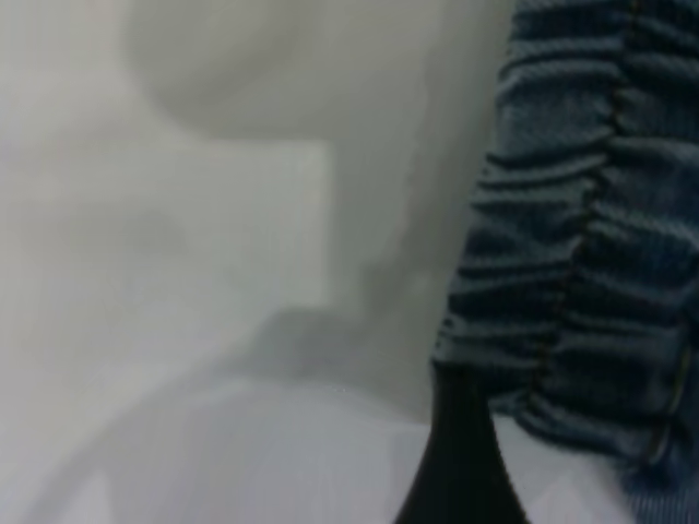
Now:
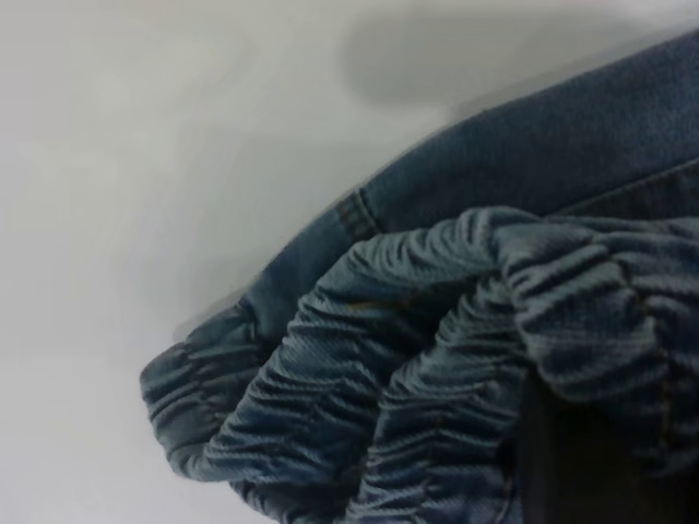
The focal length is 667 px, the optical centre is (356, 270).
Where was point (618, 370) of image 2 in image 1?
moved
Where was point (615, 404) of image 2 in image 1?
on the gripper
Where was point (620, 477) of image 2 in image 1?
on the gripper
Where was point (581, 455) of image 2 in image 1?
on the gripper
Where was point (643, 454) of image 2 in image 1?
on the gripper
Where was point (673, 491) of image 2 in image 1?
on the gripper
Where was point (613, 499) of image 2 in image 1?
on the gripper
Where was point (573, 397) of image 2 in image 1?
on the gripper
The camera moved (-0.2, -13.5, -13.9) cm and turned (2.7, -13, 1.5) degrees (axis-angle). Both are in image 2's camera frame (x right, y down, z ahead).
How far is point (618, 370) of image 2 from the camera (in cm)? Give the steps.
Same point in image 1: it moved, so can't triangulate
Depth ≈ 10.9 cm
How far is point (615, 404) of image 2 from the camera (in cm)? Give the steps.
Same point in image 1: it moves with the camera, so can't triangulate
Depth ≈ 10.9 cm
